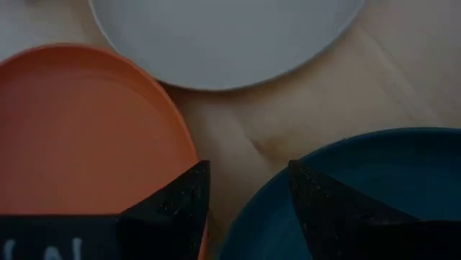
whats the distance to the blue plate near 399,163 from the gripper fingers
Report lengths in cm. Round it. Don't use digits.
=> Eight centimetres.
